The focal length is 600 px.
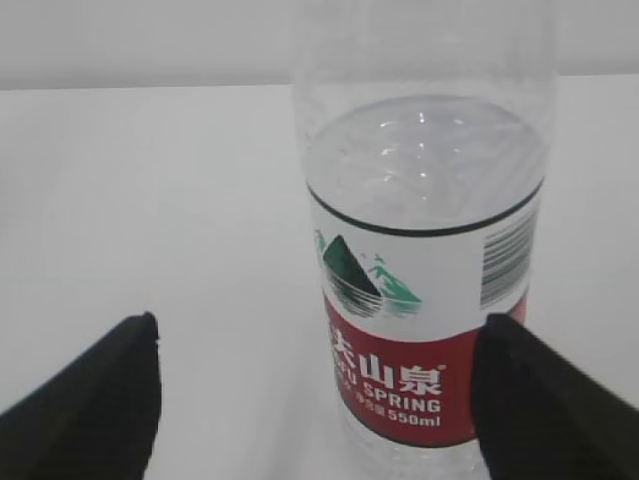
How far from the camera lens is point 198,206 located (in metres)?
0.364

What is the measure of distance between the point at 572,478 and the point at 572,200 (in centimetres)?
27.2

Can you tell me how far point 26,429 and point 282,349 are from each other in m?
0.197

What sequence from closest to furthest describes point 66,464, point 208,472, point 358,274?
point 66,464
point 358,274
point 208,472

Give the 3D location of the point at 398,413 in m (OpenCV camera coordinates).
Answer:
(0.024, 0.052, 0.183)

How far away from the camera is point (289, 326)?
0.283m

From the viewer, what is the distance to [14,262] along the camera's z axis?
34.3 cm

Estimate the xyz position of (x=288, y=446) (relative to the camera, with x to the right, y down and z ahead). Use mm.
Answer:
(-12, 79, 237)

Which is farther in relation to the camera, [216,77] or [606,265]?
[216,77]

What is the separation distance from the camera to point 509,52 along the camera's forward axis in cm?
44.4

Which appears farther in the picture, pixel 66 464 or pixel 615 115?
pixel 615 115

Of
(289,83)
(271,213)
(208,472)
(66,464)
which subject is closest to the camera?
(66,464)

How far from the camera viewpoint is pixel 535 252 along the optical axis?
0.988ft

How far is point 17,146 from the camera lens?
1.467ft

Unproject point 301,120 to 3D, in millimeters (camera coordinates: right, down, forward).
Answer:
(-13, -85, 426)

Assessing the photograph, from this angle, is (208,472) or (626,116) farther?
(626,116)

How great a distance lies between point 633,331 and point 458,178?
171 millimetres

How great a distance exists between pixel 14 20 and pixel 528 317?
1.516ft

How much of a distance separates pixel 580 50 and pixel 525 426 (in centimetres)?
41.3

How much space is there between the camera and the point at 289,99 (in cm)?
45.3

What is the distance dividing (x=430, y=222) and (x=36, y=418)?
0.284ft

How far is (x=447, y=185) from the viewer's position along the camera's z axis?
0.131 meters

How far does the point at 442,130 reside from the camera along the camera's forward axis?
0.129 meters
